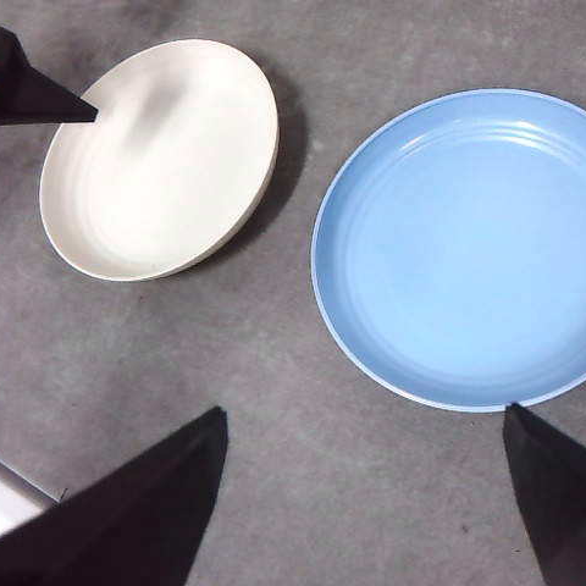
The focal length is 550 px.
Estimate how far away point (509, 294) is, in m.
0.325
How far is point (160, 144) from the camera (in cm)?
43.6
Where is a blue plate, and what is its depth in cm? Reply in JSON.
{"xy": [486, 241], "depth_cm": 33.9}
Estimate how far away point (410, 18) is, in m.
0.414
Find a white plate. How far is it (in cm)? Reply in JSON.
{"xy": [150, 186], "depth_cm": 42.5}
